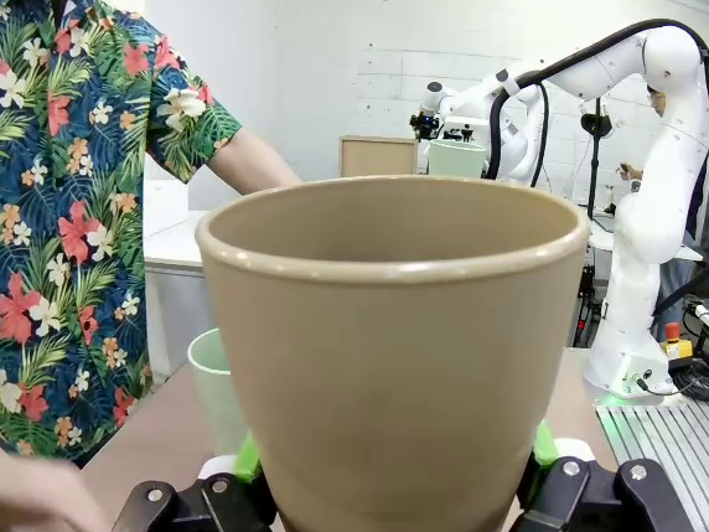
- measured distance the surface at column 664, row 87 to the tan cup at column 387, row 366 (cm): 87.4
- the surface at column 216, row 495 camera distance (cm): 9.3
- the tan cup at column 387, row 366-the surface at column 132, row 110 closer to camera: tan cup at column 387, row 366
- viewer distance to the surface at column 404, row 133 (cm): 351.8
